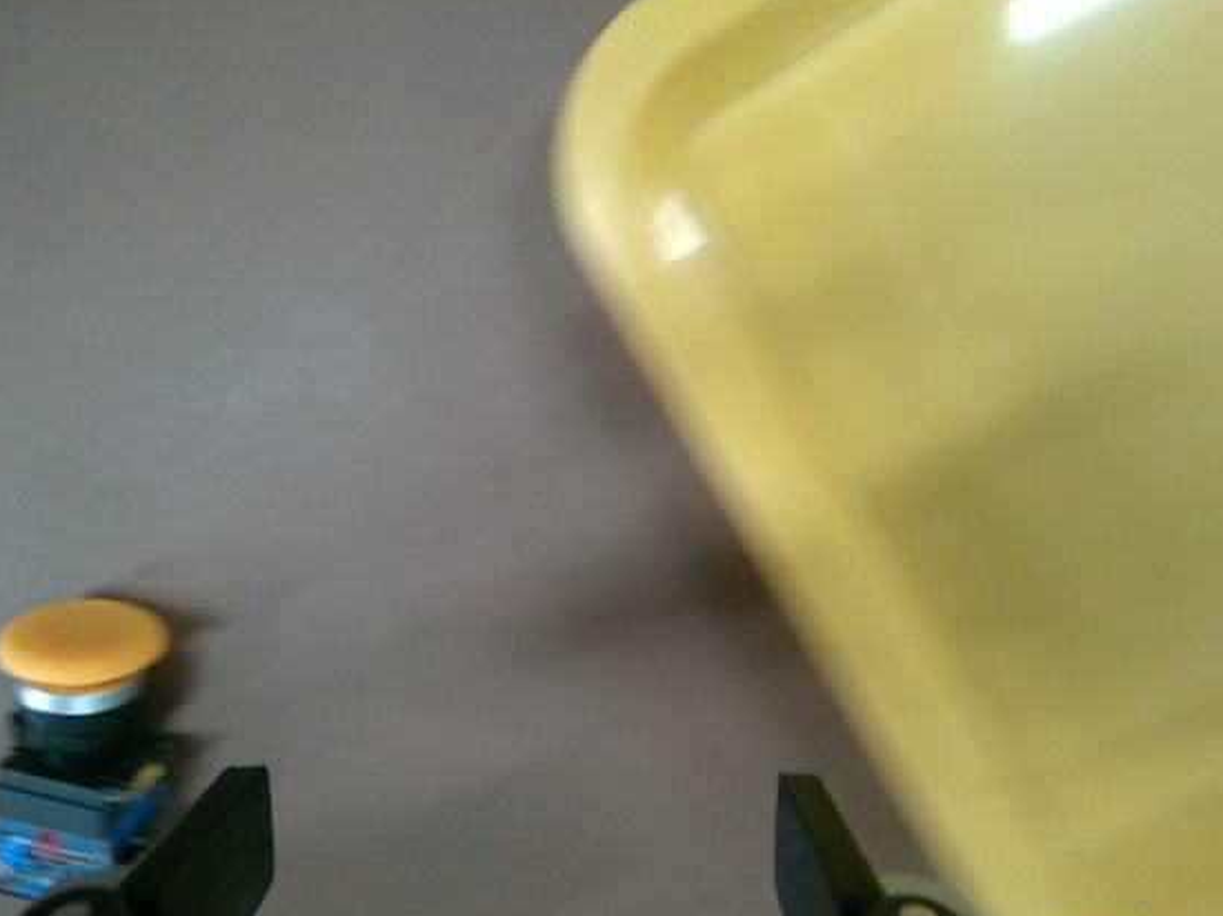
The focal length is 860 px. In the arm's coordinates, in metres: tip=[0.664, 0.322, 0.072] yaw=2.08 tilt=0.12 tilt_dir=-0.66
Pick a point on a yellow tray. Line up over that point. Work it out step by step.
Yellow tray: pixel (926, 216)
Going straight down, the gripper lands at: (576, 649)
Offset right in the picture: about 0.087 m
Offset up in the picture: about 0.113 m
Picture right, in the arm's axes = (cos(yaw), sin(yaw)) = (cos(2.08), sin(2.08)) = (-0.487, 0.873)
Picture up, in the arm's axes = (-sin(yaw), cos(yaw)) = (-0.873, -0.487)
Move = offset right * picture right + offset up * picture up = 0.087 * (-0.487, 0.873) + 0.113 * (-0.873, -0.487) = (-0.141, 0.021) m
Goal = tip + move = (0.664, 0.322) + (-0.141, 0.021) = (0.523, 0.343) m
Distance to move = sqrt((-0.141)^2 + 0.021^2) = 0.143 m
Lined up before moving (within 0.02 m)? 0.143 >= 0.02, so no
